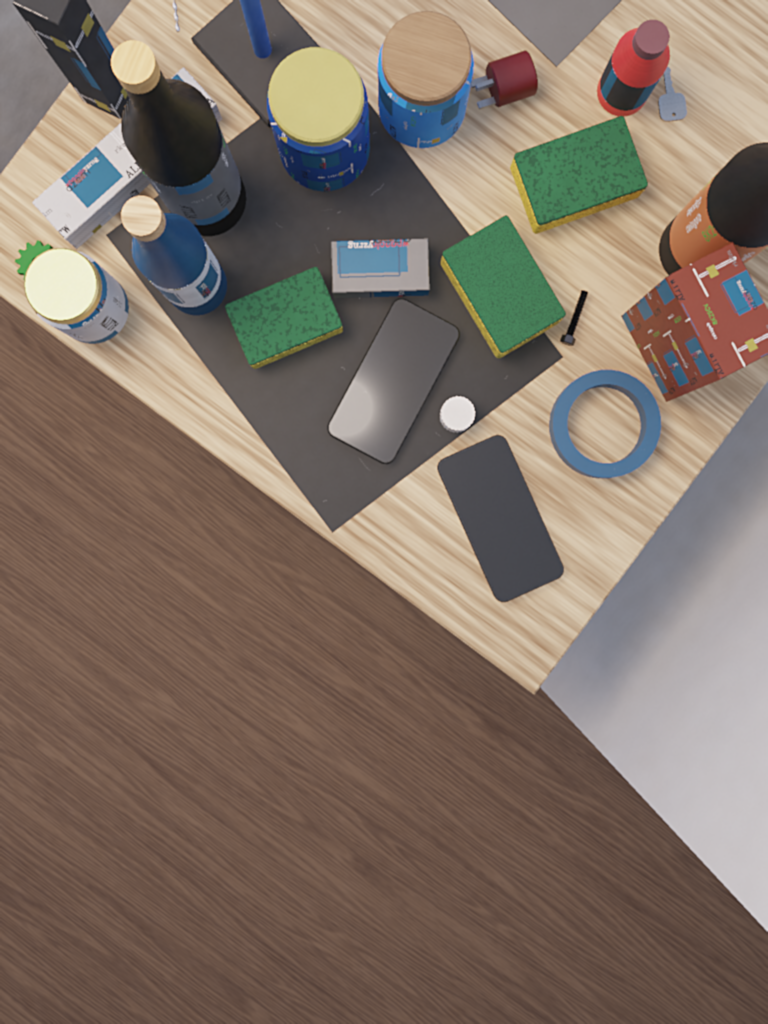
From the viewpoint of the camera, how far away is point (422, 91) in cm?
90.0

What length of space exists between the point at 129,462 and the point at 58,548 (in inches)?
6.89

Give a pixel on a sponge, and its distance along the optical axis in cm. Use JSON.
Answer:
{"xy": [284, 318], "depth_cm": 98.2}

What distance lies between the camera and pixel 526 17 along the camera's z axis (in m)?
1.01

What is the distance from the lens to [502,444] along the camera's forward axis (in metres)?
1.00

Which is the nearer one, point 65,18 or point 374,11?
point 65,18

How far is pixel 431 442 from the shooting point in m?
1.01

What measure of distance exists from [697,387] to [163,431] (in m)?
0.95

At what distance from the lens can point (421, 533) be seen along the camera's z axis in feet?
3.32

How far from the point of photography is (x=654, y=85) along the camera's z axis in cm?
95.5

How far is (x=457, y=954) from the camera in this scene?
1613 millimetres

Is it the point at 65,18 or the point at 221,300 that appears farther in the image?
the point at 221,300

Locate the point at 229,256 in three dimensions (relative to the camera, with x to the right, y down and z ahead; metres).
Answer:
(-0.152, -0.251, 1.013)

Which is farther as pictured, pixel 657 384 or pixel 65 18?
pixel 657 384

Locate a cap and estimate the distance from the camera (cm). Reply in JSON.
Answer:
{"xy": [457, 414], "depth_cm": 98.4}

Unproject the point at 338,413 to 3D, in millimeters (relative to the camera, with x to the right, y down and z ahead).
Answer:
(-44, -96, 1003)

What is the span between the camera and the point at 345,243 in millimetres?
986

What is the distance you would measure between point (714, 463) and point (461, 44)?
76.8 centimetres

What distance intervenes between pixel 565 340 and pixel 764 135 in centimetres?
28.5
